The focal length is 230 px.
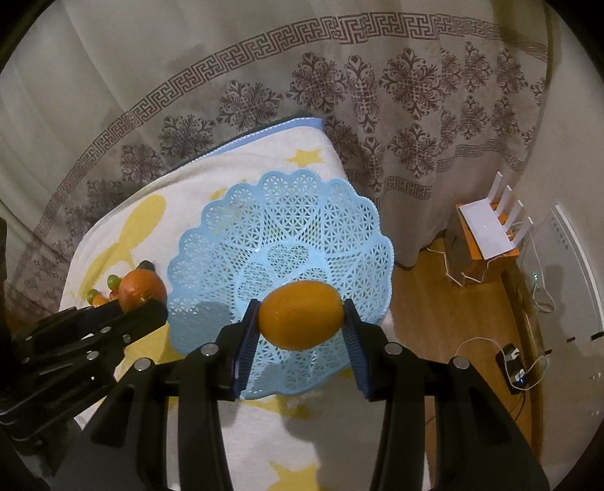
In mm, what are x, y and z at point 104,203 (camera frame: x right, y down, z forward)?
(-589, -135, 508)

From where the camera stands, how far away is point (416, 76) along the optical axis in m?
0.28

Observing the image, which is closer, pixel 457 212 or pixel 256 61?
pixel 256 61

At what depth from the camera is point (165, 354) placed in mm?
238

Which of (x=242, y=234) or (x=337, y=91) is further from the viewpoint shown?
(x=337, y=91)

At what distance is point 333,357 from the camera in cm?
15.1

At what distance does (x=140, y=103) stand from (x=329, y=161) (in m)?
0.40

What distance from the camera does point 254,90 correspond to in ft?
1.22

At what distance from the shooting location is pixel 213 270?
247 mm

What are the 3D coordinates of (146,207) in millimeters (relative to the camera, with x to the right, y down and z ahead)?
(-328, -87, 417)

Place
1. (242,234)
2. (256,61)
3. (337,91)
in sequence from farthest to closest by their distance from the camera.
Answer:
(337,91) > (256,61) > (242,234)

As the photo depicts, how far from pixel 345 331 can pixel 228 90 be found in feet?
1.52

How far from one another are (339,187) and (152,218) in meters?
0.37

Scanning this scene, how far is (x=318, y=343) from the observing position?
0.11 m

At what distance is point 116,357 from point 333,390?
165mm

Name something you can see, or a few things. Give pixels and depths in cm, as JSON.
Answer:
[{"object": "oval orange fruit", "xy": [301, 314], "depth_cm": 10.0}, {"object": "router", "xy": [487, 227], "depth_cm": 60.6}, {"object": "patterned curtain", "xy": [340, 94], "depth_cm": 39.6}, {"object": "round orange", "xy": [142, 289], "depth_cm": 12.5}]

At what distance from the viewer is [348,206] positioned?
211mm

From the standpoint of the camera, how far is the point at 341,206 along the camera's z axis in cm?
21.7
